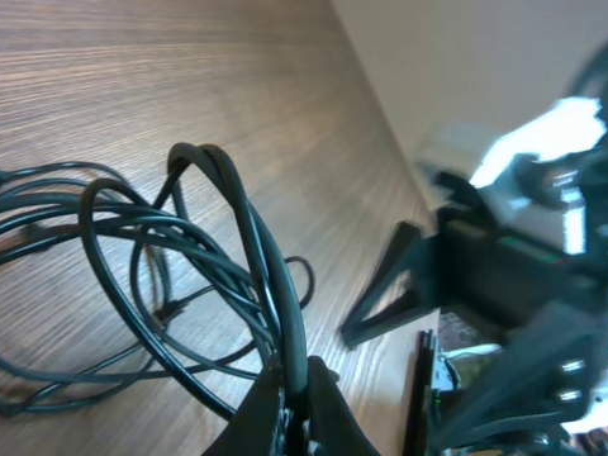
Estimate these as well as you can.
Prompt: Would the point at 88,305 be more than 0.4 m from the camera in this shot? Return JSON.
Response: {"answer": false}

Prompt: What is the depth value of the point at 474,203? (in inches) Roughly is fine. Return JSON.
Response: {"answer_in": 9}

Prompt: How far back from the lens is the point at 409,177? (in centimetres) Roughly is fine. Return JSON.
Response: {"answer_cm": 90}

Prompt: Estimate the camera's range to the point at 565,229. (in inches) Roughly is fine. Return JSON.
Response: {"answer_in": 8}

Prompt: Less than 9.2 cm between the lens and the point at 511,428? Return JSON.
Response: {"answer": false}

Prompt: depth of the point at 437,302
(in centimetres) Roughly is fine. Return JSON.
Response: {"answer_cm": 26}

